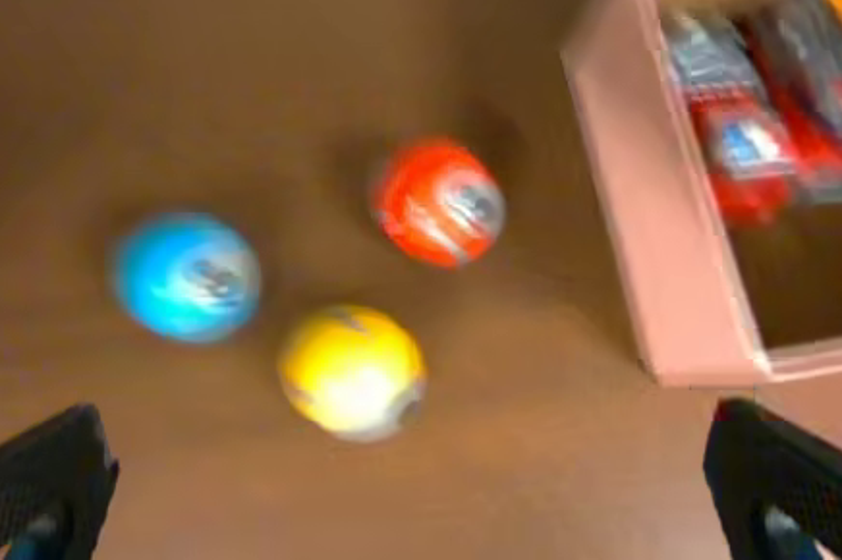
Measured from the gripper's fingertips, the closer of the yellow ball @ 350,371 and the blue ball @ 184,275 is the yellow ball.
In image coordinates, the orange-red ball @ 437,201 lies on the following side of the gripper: right.
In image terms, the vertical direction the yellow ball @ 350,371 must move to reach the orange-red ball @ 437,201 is up.
